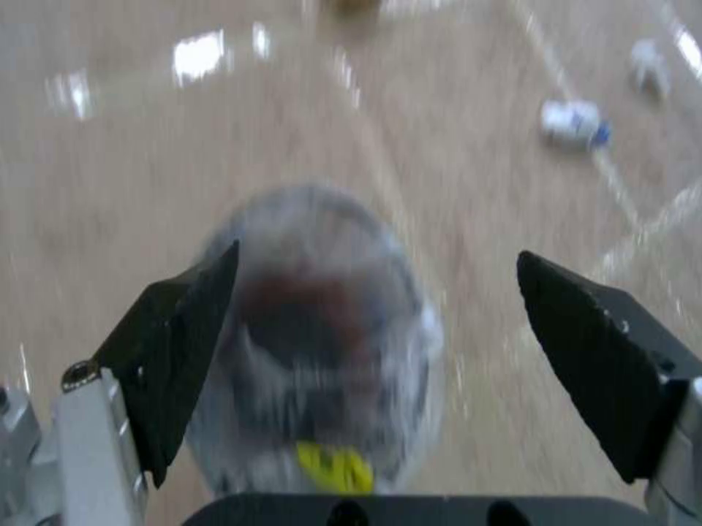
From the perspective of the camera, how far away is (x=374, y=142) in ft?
2.32
